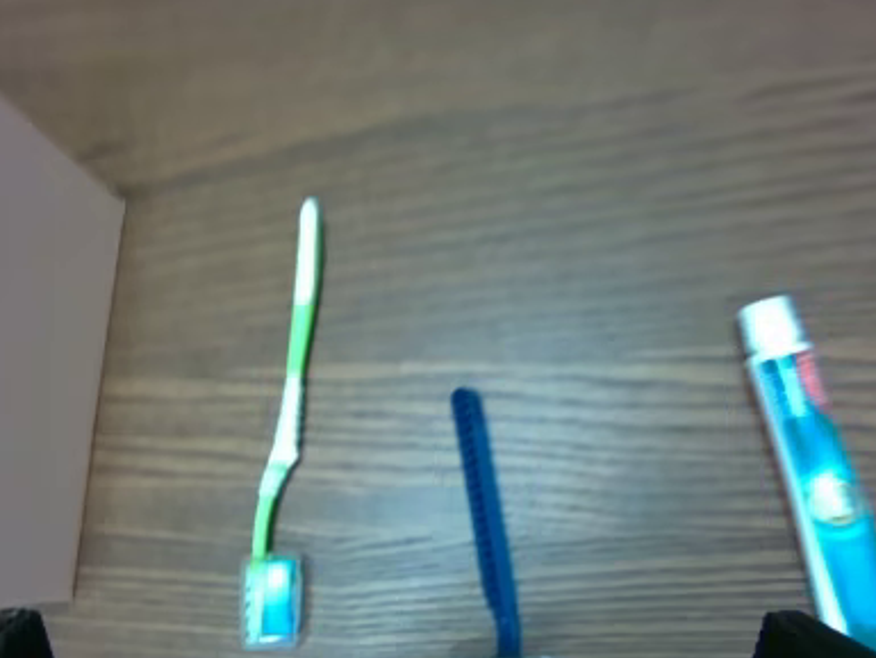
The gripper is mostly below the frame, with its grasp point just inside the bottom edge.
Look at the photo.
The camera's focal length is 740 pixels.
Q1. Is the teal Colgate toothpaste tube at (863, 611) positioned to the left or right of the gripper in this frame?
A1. right

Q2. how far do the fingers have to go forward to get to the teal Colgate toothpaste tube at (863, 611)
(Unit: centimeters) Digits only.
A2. 12.5

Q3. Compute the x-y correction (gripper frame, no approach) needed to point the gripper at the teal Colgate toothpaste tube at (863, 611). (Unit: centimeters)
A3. right 16.1 / down 10.3

